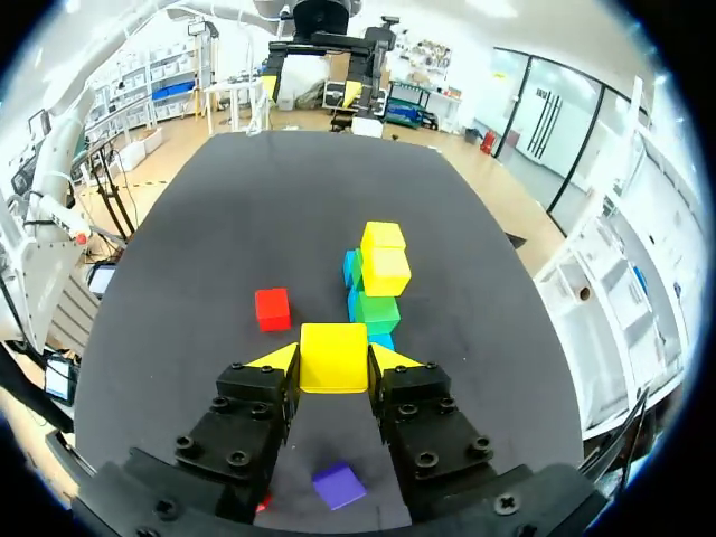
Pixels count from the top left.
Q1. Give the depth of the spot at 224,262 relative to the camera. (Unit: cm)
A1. 27 centimeters

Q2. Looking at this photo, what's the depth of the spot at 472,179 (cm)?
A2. 248 centimeters

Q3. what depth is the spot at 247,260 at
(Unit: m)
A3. 0.27 meters

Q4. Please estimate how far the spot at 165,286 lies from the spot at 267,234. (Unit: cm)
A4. 15 centimeters

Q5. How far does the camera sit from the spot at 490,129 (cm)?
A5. 353 centimeters

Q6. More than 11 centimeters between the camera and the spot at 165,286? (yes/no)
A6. Yes

